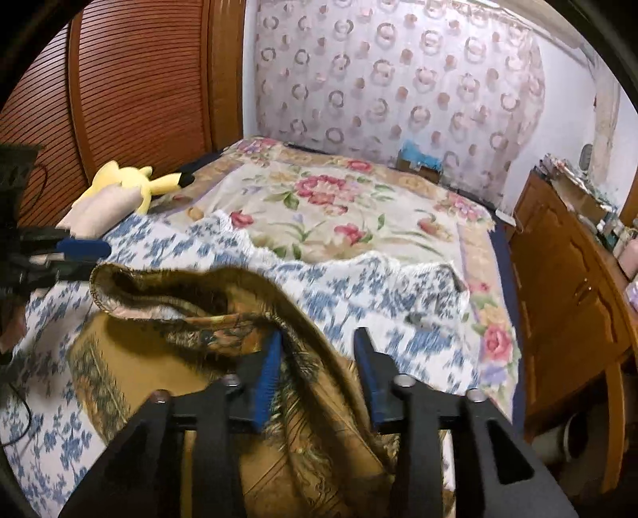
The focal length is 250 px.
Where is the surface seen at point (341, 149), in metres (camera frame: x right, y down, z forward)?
(0.195, -0.988, 1.792)

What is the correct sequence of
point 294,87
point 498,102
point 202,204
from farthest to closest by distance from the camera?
point 294,87, point 498,102, point 202,204

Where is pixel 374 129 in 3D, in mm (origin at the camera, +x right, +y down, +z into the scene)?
(420, -1070, 1593)

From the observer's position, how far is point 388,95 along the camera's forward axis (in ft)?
4.516

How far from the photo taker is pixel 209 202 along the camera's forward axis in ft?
2.758

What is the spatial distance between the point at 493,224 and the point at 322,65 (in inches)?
62.16

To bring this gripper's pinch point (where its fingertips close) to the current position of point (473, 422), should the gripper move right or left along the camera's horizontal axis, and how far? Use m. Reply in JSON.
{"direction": "right", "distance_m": 0.047}

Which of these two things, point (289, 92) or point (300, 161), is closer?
point (300, 161)

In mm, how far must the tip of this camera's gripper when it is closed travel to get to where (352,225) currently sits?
727

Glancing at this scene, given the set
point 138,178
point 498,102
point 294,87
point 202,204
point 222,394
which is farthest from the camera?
point 294,87

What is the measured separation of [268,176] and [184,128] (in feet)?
1.636

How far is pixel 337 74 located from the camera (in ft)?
4.549

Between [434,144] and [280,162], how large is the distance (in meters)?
1.121

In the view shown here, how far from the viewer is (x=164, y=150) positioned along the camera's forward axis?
2.887ft

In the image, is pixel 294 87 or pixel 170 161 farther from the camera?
pixel 294 87

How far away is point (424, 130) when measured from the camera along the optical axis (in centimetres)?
144.5

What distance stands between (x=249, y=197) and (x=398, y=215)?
0.567m

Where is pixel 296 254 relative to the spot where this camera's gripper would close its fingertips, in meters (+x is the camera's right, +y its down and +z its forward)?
(-0.057, -0.096, 0.566)

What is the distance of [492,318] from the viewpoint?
0.589 m

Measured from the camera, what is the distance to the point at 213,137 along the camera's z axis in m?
1.116

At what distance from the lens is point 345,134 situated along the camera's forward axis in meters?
1.701

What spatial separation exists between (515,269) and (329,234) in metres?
1.441

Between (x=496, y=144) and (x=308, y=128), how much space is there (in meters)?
1.437

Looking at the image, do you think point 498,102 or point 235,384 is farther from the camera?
point 498,102

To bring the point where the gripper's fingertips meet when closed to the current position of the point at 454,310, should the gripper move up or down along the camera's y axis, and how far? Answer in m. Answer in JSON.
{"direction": "down", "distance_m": 0.049}

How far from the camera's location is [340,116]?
161.3cm

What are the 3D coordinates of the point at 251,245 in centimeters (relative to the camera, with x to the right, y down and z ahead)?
(-17.2, -7.9, 64.9)
